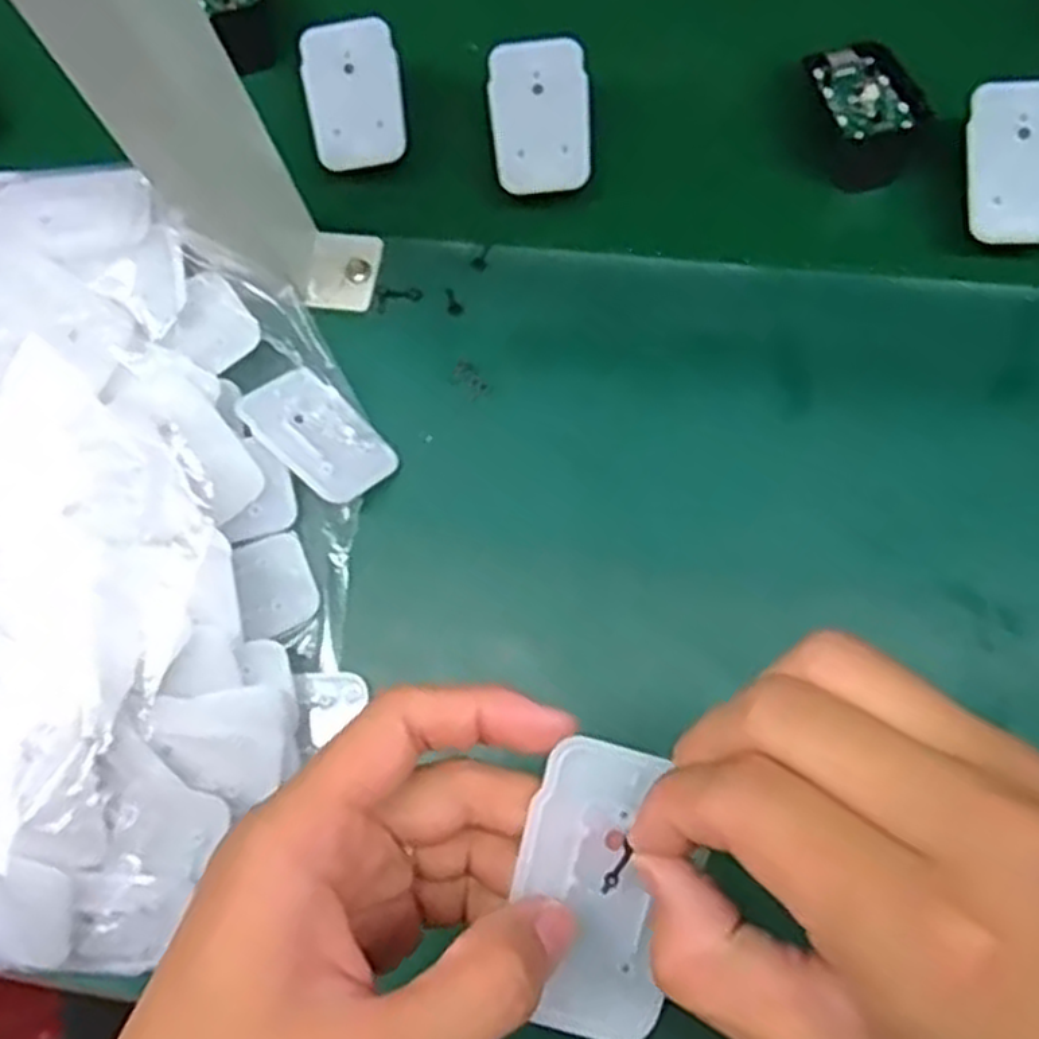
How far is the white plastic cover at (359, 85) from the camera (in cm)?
47.6
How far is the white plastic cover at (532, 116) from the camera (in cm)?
46.2
